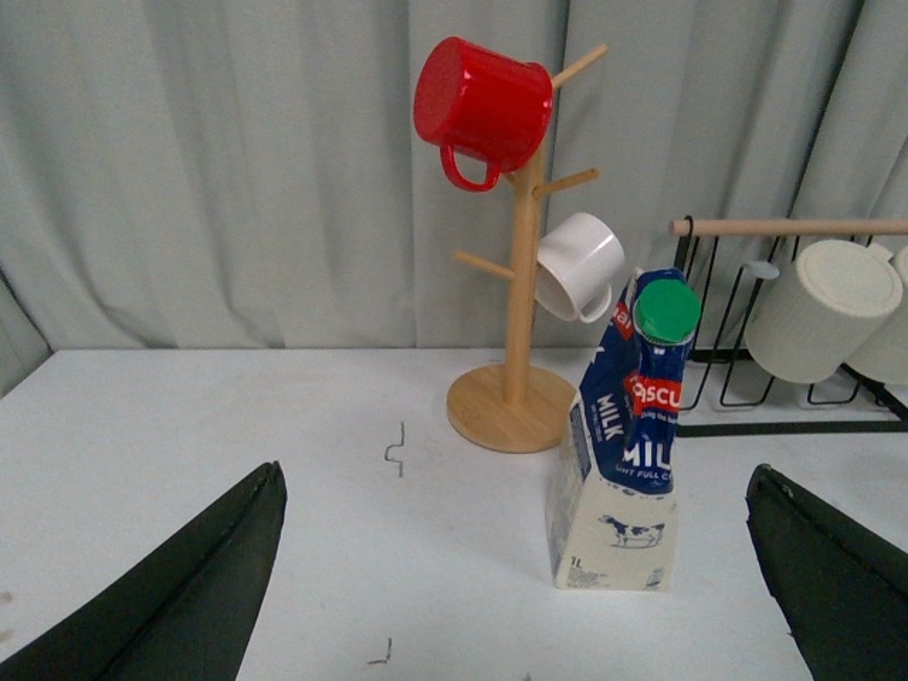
**Question:** After trading the spots of the green cap at <667, 308> and the wooden mug tree at <508, 407>, which way would the wooden mug tree at <508, 407> have moved in the picture, right or left?
**Answer:** right

**Question:** If the green cap at <667, 308> were knocked directly away from the wooden mug tree at <508, 407>, would it slide toward the right or left edge of the picture?
**Answer:** right

**Question:** Pulled directly away from the camera, would the wooden mug tree at <508, 407> lead the way ahead of the green cap at <667, 308>?
**Answer:** yes

**Question:** Rebuilding this photo as paper cutout layers, should the wooden mug tree at <508, 407> be placed behind the green cap at <667, 308>?
**Answer:** yes

